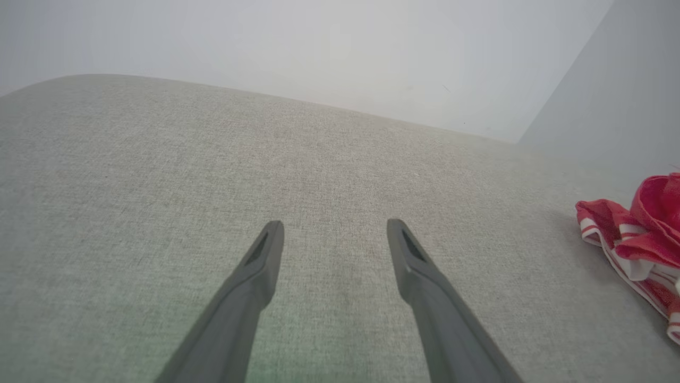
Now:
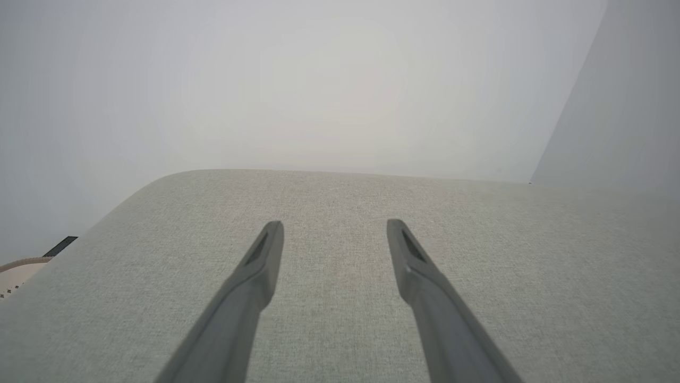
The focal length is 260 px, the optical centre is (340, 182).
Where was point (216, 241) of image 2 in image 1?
[86, 170]
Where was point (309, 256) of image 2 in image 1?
[231, 206]
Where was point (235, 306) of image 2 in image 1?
on the gripper
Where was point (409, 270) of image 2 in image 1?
on the gripper
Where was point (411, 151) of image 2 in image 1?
[394, 91]
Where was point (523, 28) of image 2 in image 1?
out of view
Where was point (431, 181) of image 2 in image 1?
[417, 125]
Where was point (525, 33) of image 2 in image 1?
out of view
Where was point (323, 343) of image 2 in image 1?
hidden
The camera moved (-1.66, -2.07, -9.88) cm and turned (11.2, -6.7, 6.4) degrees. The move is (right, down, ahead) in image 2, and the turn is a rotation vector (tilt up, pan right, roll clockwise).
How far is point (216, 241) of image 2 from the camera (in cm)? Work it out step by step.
Same point in image 1: (86, 170)
Lens distortion: too large to triangulate
Estimated depth ~ 29.3 cm
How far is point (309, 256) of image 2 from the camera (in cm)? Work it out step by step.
Same point in image 1: (231, 206)
Lens distortion: small
With the camera's turn undone = (231, 206) rotated by (-11.2, 6.7, -6.4) degrees = (268, 267)
Shift in x = 268 - 309 = -41 px
Pixels from centre = 268 - 340 = -72 px
Depth = (focal length * move right - pixels from centre * move ahead) / shift = (260 * (-1.66) - (-72) * (-9.88)) / (-41) = (-431.6 - 711.36) / (-41) = -1142.96 / (-41) = 27.9 cm
